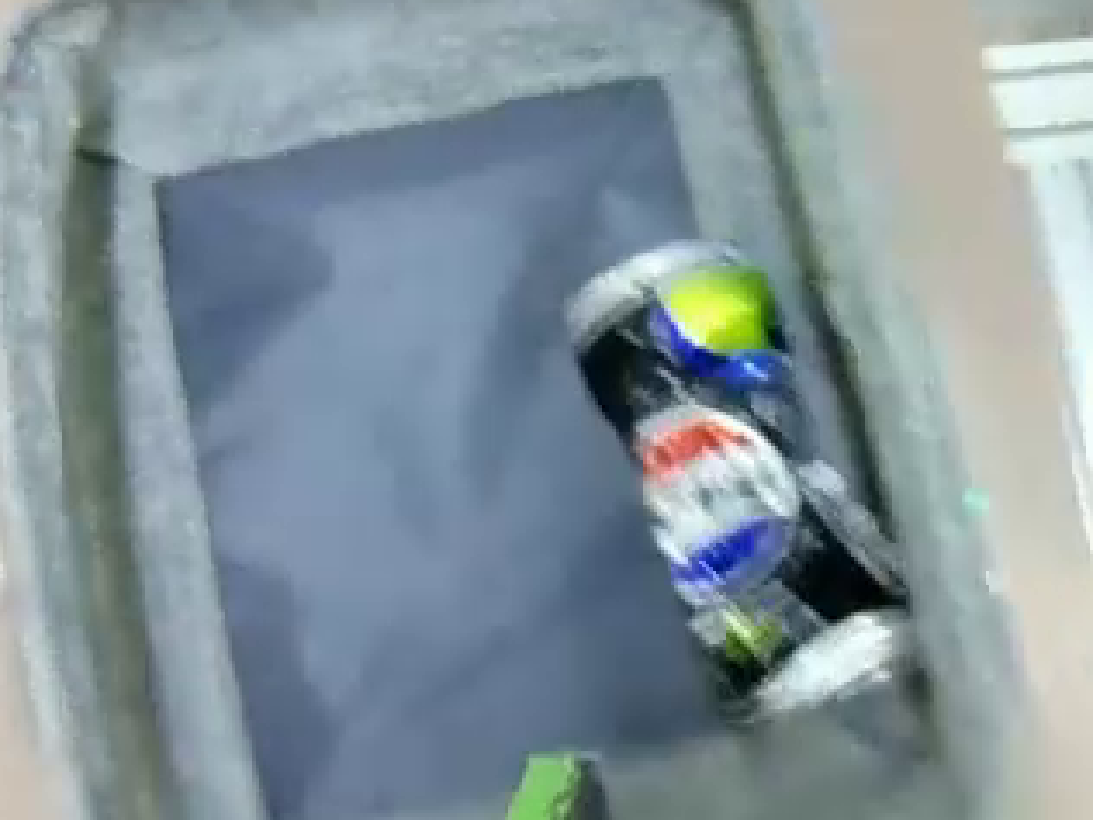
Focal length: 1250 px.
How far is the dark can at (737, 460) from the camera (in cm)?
32.2
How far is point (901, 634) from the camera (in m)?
0.311
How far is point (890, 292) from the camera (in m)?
0.313
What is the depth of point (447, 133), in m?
0.370
